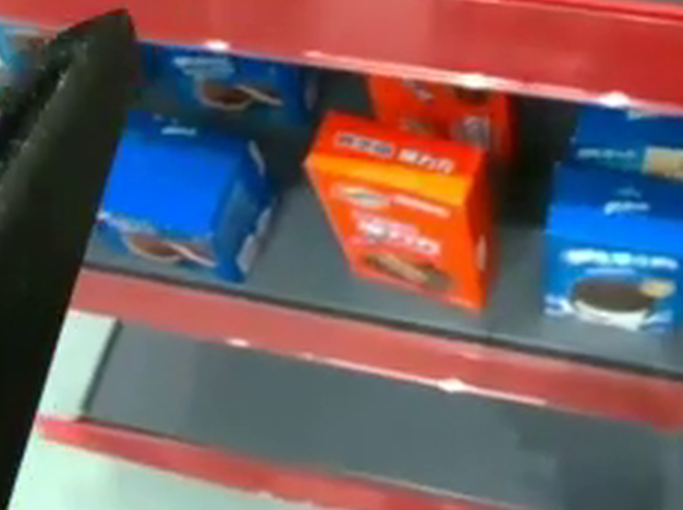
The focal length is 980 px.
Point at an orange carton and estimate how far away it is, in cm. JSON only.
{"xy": [442, 111], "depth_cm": 72.2}
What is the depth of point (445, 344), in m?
0.708
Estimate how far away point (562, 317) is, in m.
0.704
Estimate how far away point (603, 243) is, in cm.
59.6
